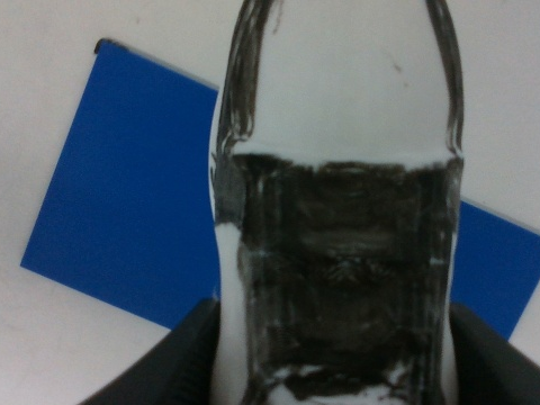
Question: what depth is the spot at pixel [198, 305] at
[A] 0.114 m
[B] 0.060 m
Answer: A

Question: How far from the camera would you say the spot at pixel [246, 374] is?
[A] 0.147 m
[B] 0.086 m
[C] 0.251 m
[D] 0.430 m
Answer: B

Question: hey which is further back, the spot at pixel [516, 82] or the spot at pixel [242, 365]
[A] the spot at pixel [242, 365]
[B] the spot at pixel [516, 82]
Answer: B

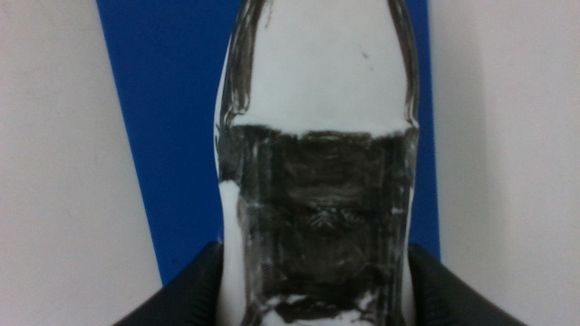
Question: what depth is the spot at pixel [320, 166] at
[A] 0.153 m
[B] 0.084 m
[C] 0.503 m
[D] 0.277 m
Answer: B

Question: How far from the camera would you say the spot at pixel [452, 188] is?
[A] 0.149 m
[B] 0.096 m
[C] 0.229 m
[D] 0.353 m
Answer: A

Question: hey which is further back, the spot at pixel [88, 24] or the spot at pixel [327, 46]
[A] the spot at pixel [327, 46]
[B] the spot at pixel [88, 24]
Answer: B

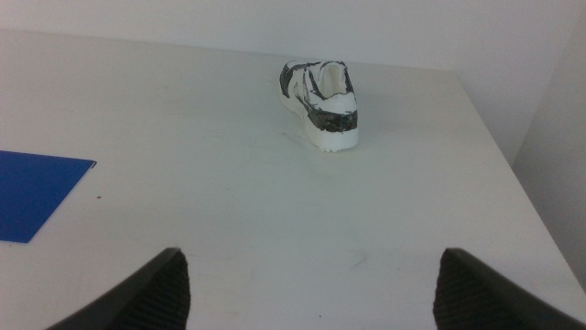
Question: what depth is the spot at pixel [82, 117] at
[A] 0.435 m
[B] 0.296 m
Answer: A

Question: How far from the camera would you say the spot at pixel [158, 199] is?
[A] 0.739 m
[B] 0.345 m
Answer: B

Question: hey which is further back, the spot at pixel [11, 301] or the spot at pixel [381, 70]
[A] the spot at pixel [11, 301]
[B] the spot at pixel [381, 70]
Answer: B

